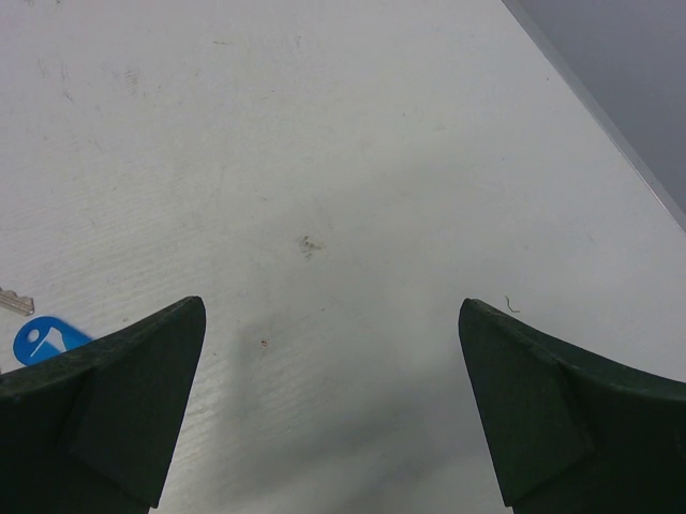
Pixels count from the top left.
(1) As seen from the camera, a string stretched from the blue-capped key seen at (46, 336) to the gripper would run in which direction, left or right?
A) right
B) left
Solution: A
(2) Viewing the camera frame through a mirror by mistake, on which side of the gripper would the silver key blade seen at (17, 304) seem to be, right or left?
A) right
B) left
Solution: A
